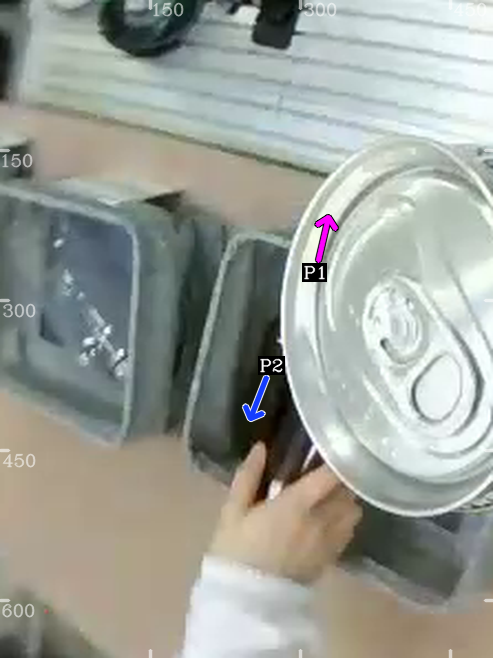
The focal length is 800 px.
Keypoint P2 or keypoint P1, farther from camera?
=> keypoint P2
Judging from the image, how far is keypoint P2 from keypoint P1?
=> roughly 59.6 cm
